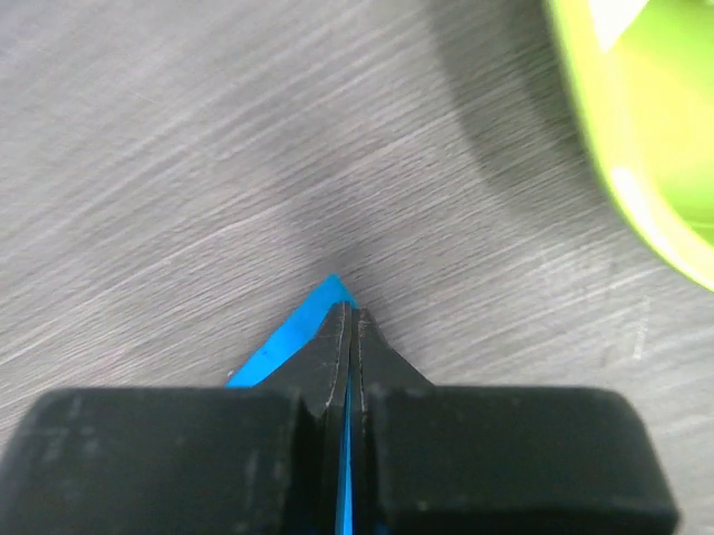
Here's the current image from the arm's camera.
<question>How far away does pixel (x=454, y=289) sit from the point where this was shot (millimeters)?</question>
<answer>194</answer>
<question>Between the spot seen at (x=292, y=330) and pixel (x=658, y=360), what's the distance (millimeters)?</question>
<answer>160</answer>
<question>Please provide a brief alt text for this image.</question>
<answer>Gripper above a blue item on a grey surface</answer>
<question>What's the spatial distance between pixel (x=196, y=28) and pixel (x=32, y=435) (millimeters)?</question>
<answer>214</answer>
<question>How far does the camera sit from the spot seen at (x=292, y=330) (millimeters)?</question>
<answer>207</answer>
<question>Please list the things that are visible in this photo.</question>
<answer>The photo shows a black two-fingered gripper, a flat blue item, part of a lime-green rimmed object and a grey streaked surface.</answer>
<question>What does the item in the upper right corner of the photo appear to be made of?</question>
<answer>It appears to be made of smooth, glossy plastic.</answer>
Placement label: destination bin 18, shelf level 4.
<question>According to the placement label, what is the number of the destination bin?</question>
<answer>The destination bin is number 18.</answer>
